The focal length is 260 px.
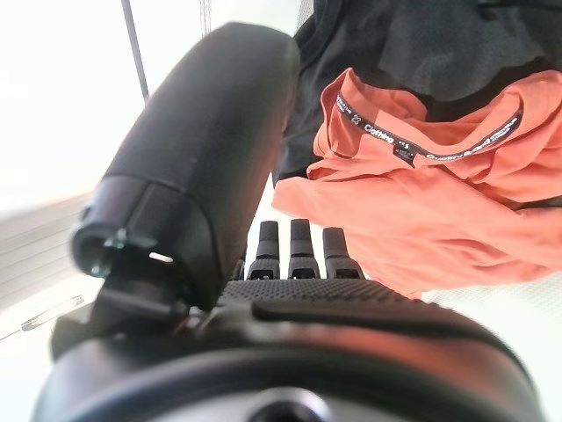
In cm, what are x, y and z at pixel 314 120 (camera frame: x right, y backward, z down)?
(7.6, -36.6, -12.3)

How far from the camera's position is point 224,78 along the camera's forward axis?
0.218 ft

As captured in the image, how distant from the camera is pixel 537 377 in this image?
0.308 m

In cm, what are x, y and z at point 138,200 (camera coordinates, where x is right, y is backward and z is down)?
(-2.3, -5.2, -0.2)

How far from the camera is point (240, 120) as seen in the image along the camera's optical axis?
0.210ft

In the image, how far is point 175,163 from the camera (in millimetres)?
55

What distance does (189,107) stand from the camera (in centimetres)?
6.1

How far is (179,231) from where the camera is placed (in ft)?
0.169

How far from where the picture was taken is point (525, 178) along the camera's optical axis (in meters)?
0.228

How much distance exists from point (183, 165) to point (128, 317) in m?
0.032

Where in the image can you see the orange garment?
(421, 192)

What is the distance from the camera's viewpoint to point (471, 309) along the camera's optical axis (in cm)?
34.2
